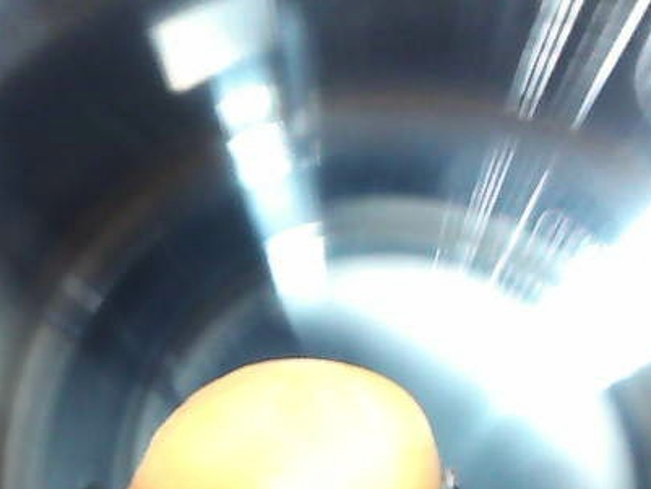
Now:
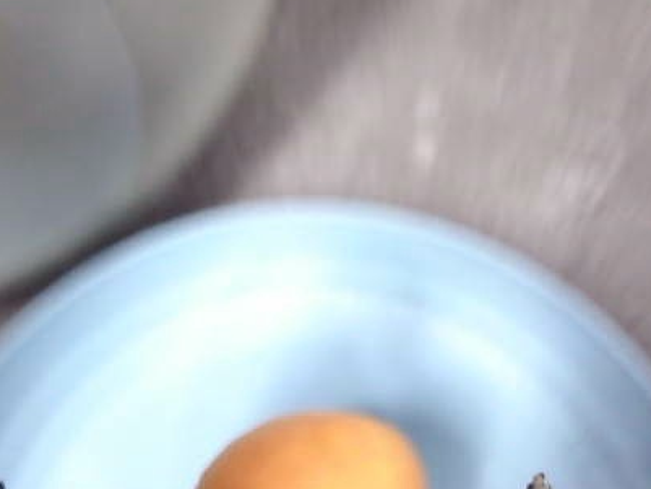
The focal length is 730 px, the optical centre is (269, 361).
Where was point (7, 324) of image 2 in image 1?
out of view
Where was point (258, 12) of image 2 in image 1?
out of view
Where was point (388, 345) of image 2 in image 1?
out of view
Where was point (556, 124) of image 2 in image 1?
out of view
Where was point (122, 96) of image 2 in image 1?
out of view
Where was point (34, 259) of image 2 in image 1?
out of view
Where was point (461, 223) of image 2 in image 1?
out of view
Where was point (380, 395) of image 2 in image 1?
out of view
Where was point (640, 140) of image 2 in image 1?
out of view
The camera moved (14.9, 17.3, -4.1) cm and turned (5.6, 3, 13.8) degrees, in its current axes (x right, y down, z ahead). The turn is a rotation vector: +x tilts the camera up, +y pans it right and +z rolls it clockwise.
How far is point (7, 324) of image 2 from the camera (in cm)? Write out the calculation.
Match in image 1: out of view, so can't triangulate
Estimated depth ≈ 22.8 cm
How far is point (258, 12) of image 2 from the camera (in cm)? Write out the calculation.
Match in image 1: out of view, so can't triangulate
Estimated depth ≈ 20.4 cm
